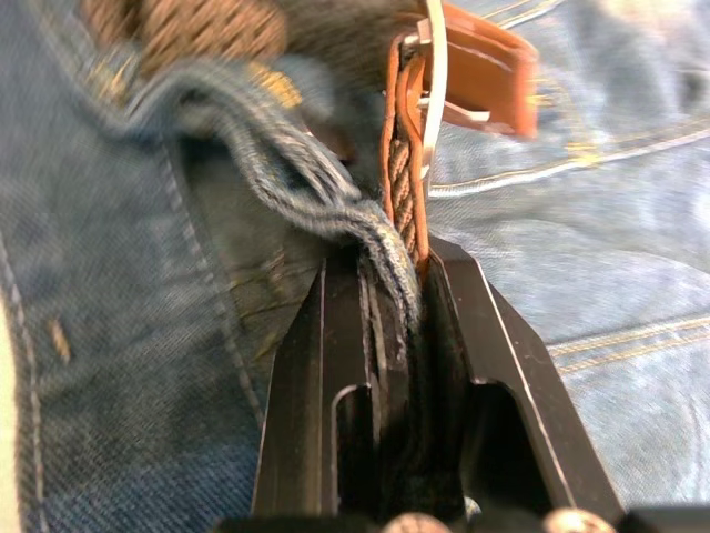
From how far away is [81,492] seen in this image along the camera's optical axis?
0.08 metres

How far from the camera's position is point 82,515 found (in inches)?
3.08

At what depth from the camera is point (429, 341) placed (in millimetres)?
68

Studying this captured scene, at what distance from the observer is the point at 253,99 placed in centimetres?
8.2

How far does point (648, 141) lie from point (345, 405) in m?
0.22

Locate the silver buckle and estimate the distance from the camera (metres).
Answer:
[435, 67], 0.087 metres

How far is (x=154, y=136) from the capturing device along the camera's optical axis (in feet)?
0.35

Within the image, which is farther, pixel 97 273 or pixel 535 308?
pixel 535 308

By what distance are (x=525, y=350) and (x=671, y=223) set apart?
7.02 inches

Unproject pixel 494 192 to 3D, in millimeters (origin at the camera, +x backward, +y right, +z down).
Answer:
(-149, 47, -24)

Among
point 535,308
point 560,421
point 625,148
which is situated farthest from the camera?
point 625,148

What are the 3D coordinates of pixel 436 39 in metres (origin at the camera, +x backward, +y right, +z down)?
(-0.088, 0.016, -0.046)

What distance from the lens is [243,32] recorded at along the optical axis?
10.4cm

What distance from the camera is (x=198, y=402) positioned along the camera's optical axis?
0.295 feet

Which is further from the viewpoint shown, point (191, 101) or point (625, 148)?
point (625, 148)

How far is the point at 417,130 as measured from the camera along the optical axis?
0.271 ft

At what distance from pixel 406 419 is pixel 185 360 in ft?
0.17

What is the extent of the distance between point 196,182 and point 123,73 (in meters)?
0.03
